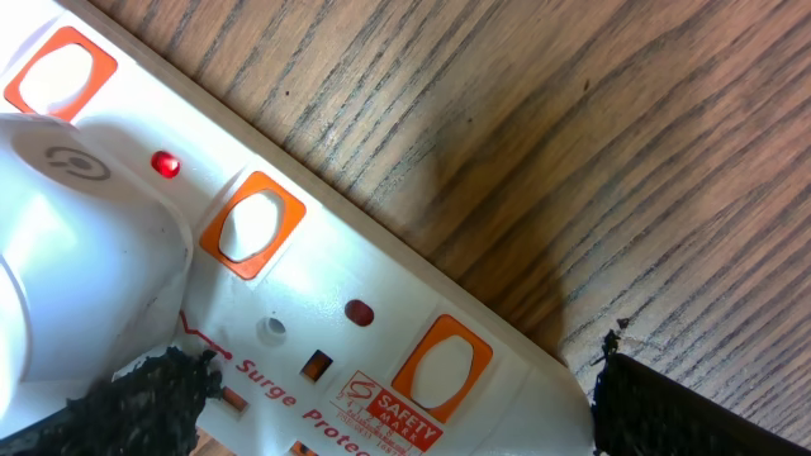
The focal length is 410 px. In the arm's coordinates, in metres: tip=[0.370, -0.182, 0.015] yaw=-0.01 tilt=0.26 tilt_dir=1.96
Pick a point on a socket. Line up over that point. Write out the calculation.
Socket: pixel (382, 317)
Where the gripper would land: (401, 377)
Offset right in the image ≈ -0.005 m
Offset up in the image ≈ 0.014 m
Image right, in the arm's axes = (cos(yaw), sin(yaw)) = (cos(-0.01), sin(-0.01)) = (1.000, -0.010)
Image up, in the arm's axes = (-sin(yaw), cos(yaw)) = (0.010, 1.000)
Move = offset right · image right + offset up · image up = -0.005 · (1.000, -0.010) + 0.014 · (0.010, 1.000) = (-0.005, 0.014) m
Goal = tip + move = (0.370, -0.182) + (-0.005, 0.014) = (0.365, -0.168) m
Distance to move = √((-0.005)² + 0.014²) = 0.015 m
Lined up before the move (within 0.02 m)? 0.015 < 0.02, so yes
